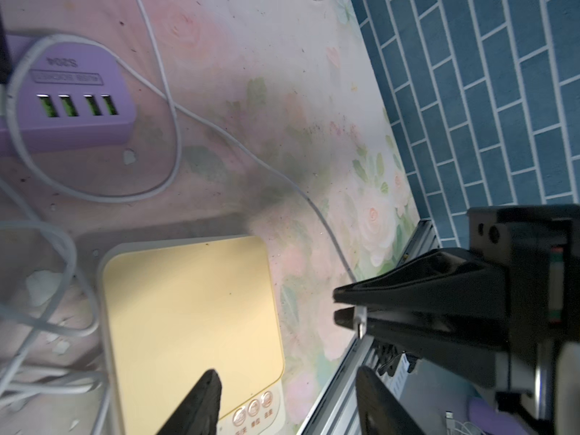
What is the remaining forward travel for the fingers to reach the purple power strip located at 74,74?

11.3 cm.

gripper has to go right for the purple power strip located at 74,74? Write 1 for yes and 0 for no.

0

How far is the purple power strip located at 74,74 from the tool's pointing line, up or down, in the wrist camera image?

10.2 cm up.

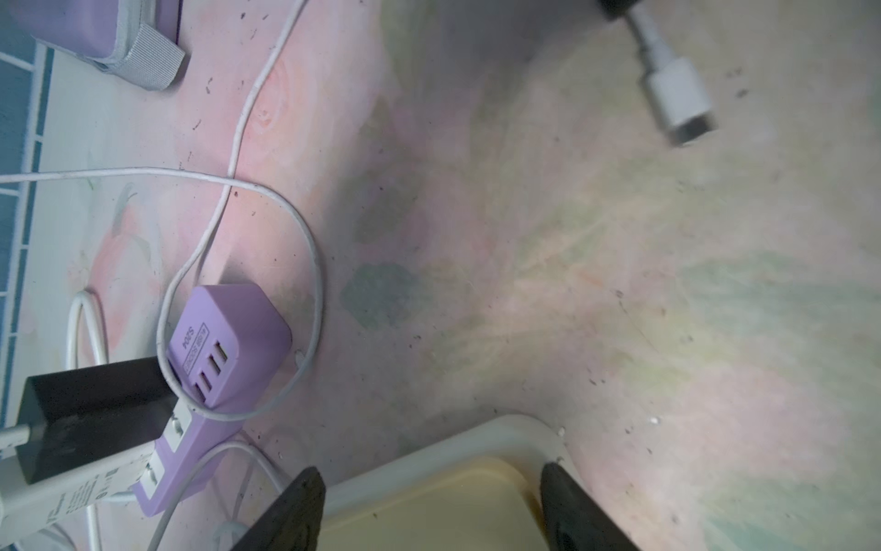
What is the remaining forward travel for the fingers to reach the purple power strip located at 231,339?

6.6 cm.

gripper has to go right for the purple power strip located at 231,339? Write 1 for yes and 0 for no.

0

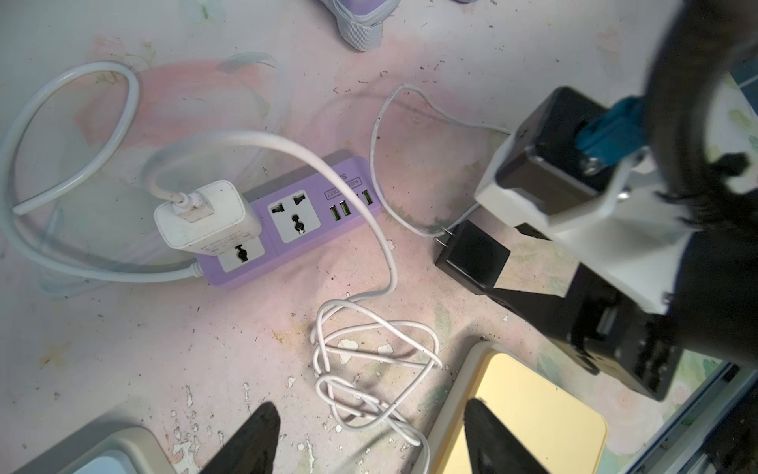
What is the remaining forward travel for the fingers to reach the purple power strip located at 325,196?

15.7 cm.

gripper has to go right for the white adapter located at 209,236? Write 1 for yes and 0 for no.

0

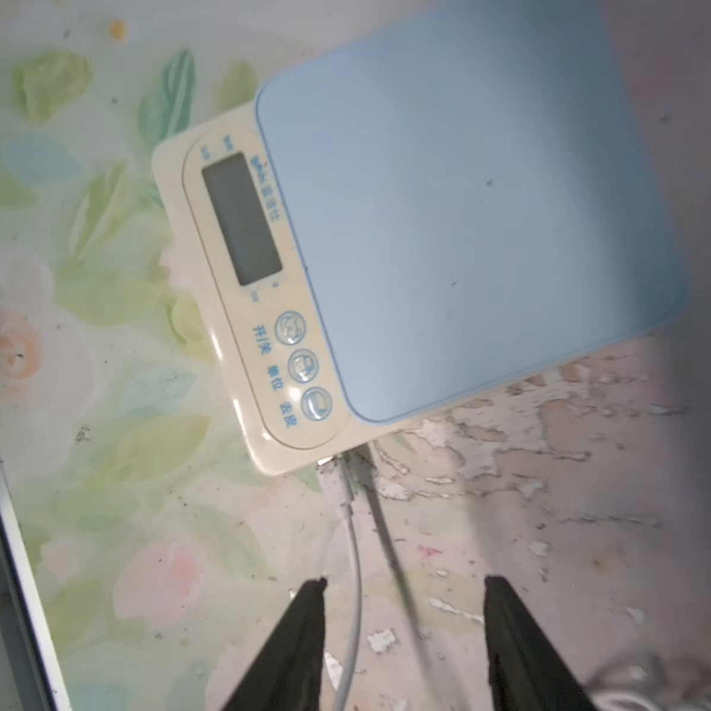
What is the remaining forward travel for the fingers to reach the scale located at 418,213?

9.5 cm.

